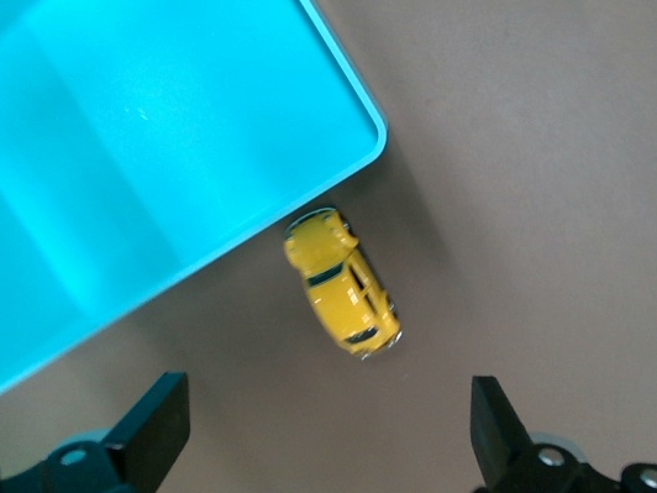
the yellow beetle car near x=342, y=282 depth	31.9 centimetres
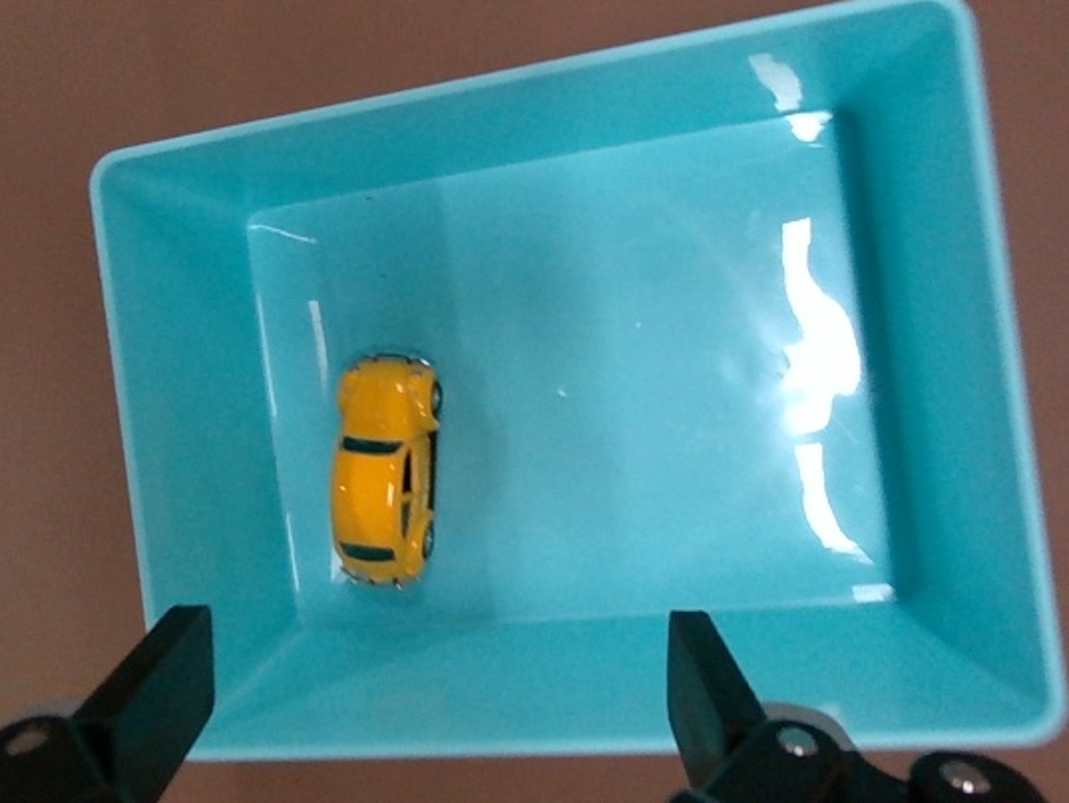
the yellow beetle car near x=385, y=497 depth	34.4 centimetres
